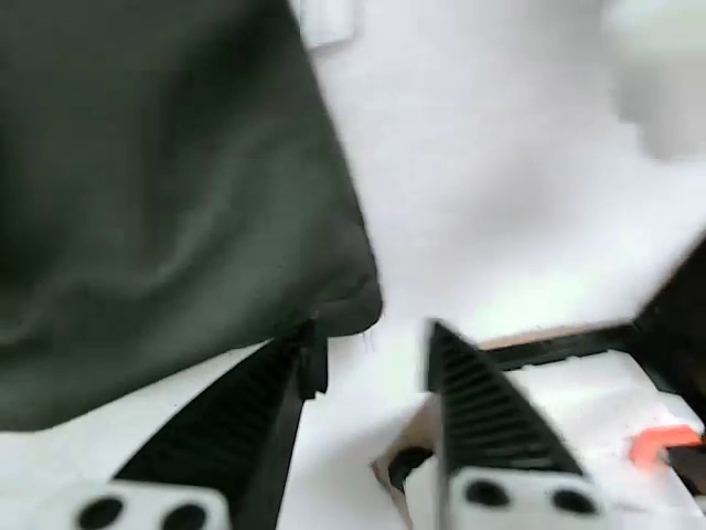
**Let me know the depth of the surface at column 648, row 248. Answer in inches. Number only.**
5.8

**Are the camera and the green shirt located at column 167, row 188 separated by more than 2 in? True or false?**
true

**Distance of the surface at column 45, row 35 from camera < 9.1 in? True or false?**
true

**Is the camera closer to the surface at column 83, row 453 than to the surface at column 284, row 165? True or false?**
false

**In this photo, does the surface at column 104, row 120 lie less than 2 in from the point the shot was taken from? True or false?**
false

